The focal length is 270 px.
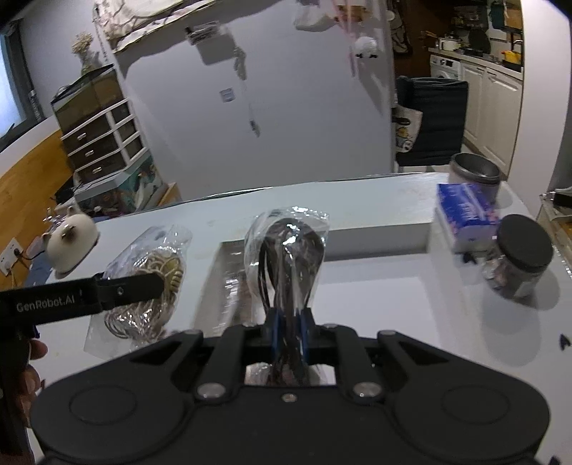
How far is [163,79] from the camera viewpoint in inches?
34.66

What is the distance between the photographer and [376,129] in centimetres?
102.9

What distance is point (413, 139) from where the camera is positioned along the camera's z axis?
3.503 ft

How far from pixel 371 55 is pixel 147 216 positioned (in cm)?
92.6

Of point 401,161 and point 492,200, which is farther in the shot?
point 401,161

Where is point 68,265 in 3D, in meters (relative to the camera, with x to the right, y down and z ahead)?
(-0.575, 0.043, 0.506)

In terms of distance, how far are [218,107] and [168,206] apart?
2.048 ft

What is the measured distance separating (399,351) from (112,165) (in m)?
1.250

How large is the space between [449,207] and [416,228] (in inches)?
3.11

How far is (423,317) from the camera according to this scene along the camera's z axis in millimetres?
295

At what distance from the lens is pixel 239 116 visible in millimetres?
1022

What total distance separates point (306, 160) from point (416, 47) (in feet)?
8.138

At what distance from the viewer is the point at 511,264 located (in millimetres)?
248

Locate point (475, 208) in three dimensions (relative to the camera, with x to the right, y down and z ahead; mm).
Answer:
(278, -60, 327)

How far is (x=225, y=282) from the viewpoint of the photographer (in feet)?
1.271

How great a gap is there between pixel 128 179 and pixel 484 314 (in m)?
1.253

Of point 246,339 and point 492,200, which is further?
point 492,200

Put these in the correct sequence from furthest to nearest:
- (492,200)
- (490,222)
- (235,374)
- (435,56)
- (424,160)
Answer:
1. (435,56)
2. (424,160)
3. (492,200)
4. (490,222)
5. (235,374)

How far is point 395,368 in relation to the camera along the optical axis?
66mm

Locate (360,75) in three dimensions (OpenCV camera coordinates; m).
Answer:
(0.272, -0.682, 0.863)

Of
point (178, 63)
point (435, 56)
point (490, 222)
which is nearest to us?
point (490, 222)

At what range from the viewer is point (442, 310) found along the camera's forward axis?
292mm

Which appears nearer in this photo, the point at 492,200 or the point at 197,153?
the point at 492,200
